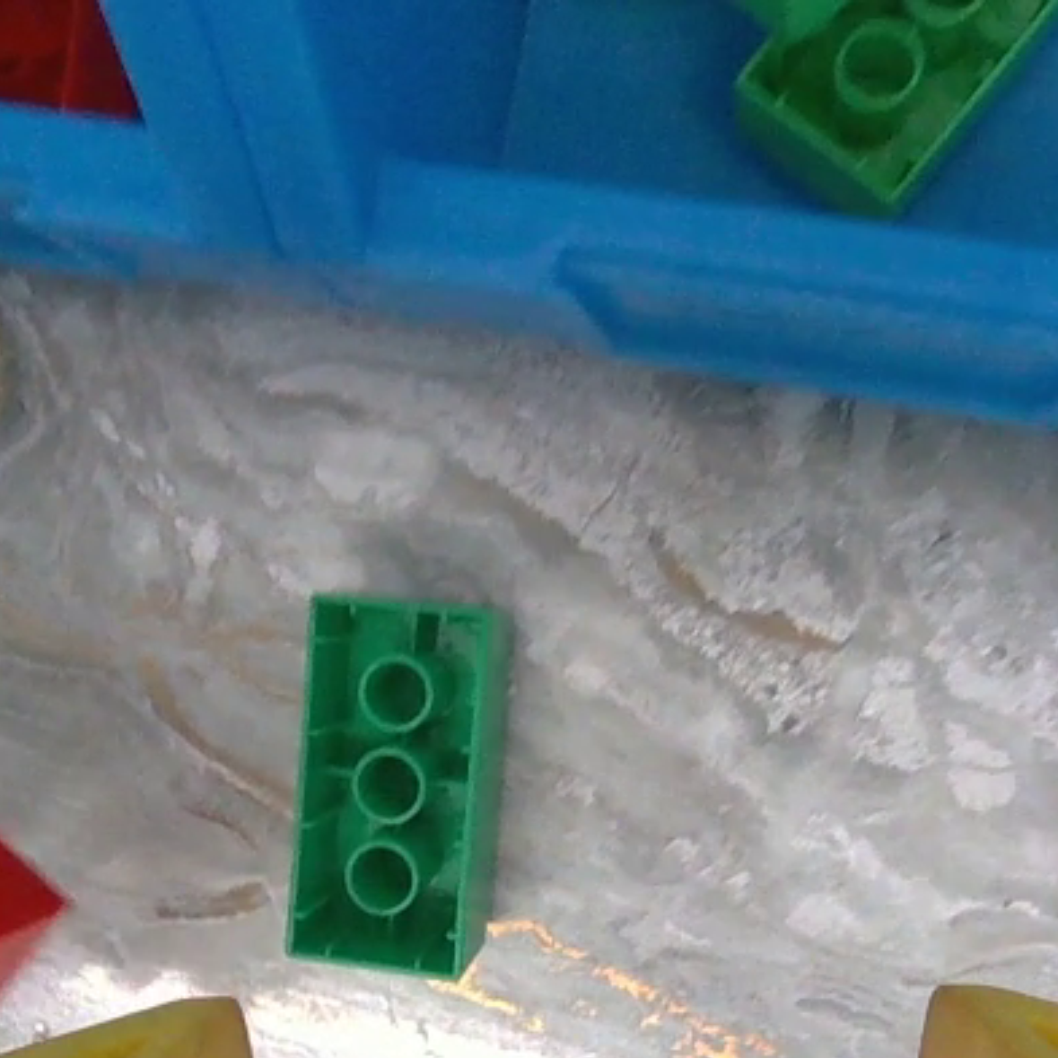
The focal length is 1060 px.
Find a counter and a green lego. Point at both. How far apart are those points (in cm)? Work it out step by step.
Counter: at (924, 755), depth ≈ 18.8 cm
Green lego: at (394, 782), depth ≈ 18.8 cm
Difference in the image plane ≈ 9.5 cm
Depth difference = 18.8 − 18.8 = 0.0 cm
Total distance = √(difference in the image plane² + depth difference²) = √(9.5² + 0.0²) = 9.5 cm
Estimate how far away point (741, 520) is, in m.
0.19
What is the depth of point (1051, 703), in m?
0.18
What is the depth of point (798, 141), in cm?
17.1
